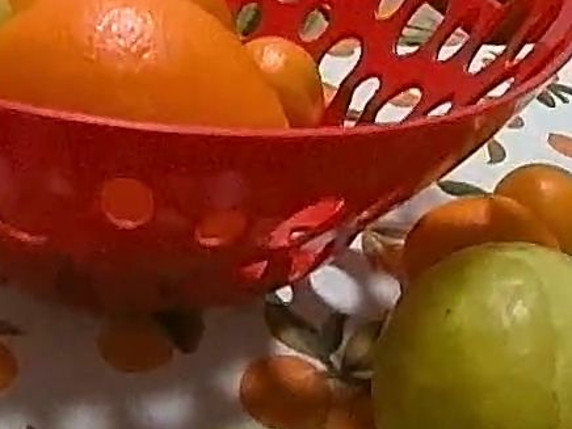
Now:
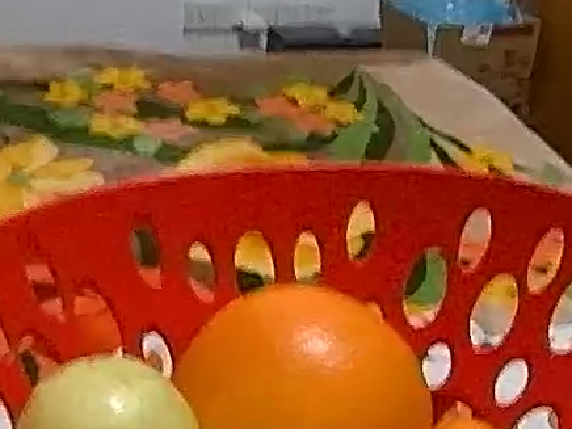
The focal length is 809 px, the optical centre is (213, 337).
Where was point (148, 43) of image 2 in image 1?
out of view
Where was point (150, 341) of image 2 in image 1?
out of view
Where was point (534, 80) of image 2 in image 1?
out of view
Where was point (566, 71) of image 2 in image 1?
out of view
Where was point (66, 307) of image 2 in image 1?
out of view
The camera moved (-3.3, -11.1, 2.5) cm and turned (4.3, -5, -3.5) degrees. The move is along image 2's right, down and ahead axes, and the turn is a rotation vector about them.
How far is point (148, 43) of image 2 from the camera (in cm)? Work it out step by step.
Match in image 1: out of view, so can't triangulate
Depth by eye ≈ 203.8 cm
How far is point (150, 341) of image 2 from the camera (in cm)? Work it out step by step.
Match in image 1: out of view, so can't triangulate
Depth by eye ≈ 27.6 cm
